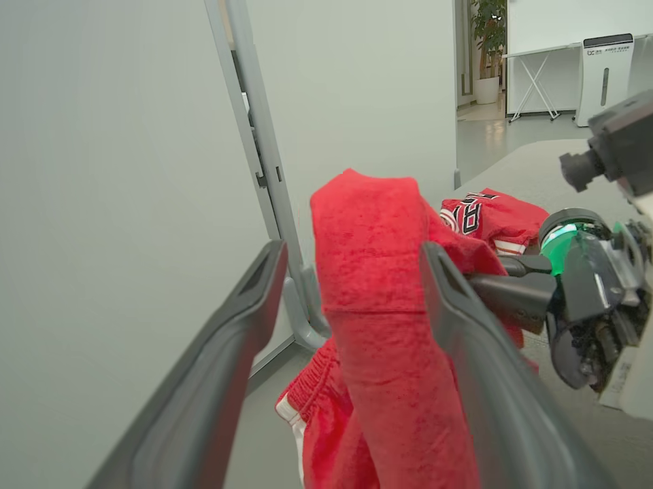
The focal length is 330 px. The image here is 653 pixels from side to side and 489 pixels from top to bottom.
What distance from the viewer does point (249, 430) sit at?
682 mm

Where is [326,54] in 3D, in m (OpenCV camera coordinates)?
(0.000, -0.440, 0.756)

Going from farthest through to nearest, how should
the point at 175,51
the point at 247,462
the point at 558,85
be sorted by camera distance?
the point at 558,85 → the point at 247,462 → the point at 175,51

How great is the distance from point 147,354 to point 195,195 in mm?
288

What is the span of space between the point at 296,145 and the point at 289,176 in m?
0.070

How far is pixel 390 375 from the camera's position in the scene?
0.120 metres

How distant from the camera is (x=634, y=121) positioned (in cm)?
10.6

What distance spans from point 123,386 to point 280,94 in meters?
0.615

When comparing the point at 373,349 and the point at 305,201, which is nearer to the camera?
the point at 373,349

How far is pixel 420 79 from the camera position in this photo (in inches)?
41.42

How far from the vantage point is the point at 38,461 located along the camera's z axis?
493mm

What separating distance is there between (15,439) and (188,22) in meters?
0.676

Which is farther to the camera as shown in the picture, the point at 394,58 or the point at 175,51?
the point at 394,58

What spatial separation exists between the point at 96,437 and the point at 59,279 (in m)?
0.272

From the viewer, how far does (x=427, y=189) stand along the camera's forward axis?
3.954ft

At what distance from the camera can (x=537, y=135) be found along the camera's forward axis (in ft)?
8.848

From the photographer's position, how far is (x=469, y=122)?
3790mm

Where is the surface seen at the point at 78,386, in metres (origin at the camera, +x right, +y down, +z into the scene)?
(-0.378, 0.218, 0.519)

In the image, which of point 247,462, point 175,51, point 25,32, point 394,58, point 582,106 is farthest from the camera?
point 582,106

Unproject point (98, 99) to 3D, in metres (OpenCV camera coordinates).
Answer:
(-0.321, -0.206, 0.471)

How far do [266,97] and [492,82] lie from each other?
4297mm

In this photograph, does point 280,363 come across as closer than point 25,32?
No

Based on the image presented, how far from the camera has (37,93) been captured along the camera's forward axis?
0.421 meters
